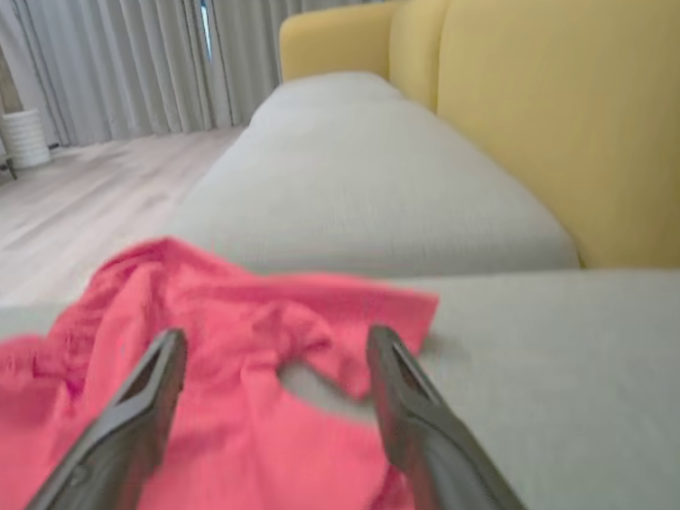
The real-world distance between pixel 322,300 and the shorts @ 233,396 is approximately 9.0 cm.
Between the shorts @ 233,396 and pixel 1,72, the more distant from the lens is pixel 1,72.
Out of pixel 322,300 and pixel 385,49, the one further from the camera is pixel 385,49.
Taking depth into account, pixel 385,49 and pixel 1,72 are 237.2 cm apart.
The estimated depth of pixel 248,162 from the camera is 82.4 cm.
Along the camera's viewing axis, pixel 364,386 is 23.1 cm out.
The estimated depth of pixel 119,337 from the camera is 23.0 cm.
